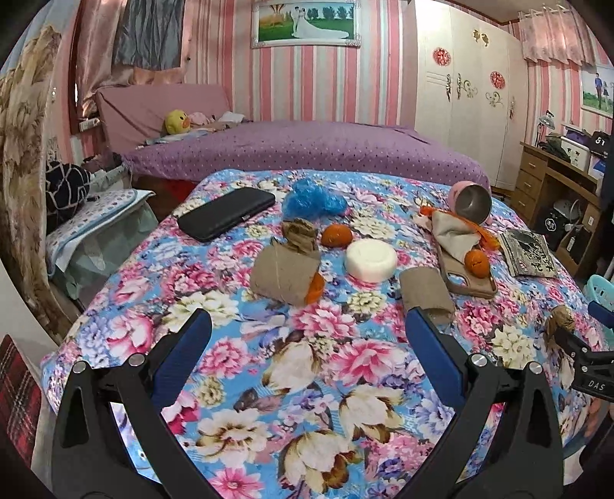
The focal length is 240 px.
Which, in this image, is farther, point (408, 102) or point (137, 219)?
point (408, 102)

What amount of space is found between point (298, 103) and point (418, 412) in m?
3.060

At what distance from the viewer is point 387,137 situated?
4.179 ft

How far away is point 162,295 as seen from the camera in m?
0.201

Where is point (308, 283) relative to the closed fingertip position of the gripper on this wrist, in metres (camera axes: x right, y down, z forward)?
(0.002, -0.003, 0.060)

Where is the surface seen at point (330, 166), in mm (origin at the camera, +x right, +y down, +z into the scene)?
(106, -342, 999)

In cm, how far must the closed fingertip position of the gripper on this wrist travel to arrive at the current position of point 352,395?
7.7

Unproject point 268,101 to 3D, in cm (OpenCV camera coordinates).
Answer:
(-48.0, -179.3, 256.1)

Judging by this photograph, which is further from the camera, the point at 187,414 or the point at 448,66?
the point at 448,66

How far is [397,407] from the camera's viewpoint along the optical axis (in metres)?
0.126

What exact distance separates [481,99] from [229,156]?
2.585 metres

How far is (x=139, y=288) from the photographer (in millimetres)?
205

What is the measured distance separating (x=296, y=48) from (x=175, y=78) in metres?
1.482

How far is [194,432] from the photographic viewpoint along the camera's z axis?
105 millimetres

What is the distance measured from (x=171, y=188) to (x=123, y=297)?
114.9cm

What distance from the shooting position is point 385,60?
6.905 ft

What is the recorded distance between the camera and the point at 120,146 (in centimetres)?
109.5

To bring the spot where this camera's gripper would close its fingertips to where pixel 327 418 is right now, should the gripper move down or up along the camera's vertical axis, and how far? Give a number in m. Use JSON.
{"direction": "down", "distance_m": 0.079}

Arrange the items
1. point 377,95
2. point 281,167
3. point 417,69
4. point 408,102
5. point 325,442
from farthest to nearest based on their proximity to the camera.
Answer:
point 377,95, point 408,102, point 417,69, point 281,167, point 325,442

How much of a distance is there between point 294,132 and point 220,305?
1351 millimetres

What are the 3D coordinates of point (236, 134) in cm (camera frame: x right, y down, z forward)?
(-46.4, -72.3, 139.8)

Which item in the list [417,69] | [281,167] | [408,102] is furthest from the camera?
[408,102]

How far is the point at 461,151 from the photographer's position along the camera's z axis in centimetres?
202.2

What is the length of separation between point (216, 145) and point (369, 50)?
7.870 feet

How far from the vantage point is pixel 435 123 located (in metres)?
1.930

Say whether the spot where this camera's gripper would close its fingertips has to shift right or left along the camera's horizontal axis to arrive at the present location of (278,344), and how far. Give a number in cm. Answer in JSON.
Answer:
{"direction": "left", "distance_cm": 2.0}

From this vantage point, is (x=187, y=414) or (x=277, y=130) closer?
(x=187, y=414)
